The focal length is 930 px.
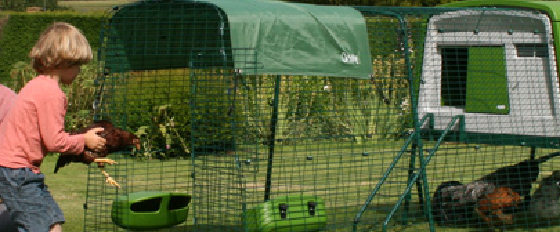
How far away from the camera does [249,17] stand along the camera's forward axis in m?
5.52

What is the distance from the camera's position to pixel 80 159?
5510mm

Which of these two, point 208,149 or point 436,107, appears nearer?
point 208,149

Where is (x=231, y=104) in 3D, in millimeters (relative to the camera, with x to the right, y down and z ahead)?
(-284, -69, 5434)

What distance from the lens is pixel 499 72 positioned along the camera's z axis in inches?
294

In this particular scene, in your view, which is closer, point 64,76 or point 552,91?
point 64,76

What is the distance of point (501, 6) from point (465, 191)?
58.2 inches

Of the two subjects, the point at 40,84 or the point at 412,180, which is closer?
the point at 40,84

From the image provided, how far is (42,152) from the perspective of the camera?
544 centimetres

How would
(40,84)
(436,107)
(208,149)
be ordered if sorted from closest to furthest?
(40,84) < (208,149) < (436,107)

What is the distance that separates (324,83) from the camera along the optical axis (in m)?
8.92

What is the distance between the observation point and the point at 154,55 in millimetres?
6616

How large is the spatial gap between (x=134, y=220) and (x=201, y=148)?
0.72 m

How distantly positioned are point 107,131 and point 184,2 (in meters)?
0.93

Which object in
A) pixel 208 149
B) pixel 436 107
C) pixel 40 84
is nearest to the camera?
pixel 40 84

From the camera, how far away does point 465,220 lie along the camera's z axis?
7.77 m

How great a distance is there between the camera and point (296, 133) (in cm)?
1215

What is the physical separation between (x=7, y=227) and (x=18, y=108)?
0.99m

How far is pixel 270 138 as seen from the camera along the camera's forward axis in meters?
6.59

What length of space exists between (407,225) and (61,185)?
450 cm

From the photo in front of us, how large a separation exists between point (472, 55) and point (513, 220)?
137 centimetres

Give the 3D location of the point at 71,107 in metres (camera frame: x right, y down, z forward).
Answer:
(-3.30, -0.14, 14.52)

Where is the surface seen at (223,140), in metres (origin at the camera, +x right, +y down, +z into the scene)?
(-0.35, 0.15, 5.76)
